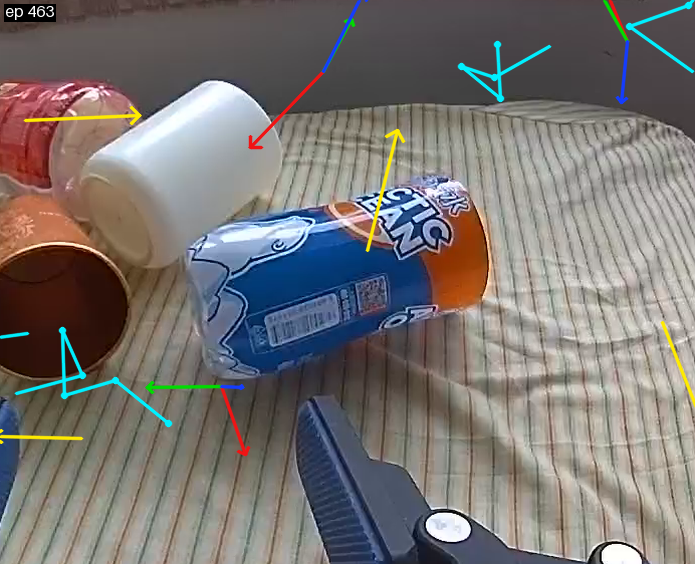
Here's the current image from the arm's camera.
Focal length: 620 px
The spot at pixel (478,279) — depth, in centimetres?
26.3
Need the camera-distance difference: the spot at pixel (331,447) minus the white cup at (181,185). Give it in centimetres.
-18.6
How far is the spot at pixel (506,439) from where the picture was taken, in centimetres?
23.9
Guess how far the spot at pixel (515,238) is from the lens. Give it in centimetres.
33.3
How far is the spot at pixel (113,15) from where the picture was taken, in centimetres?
48.1
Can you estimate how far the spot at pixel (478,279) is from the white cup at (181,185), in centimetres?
14.6
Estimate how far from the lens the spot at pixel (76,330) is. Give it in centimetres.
27.5
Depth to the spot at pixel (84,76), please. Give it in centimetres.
51.5
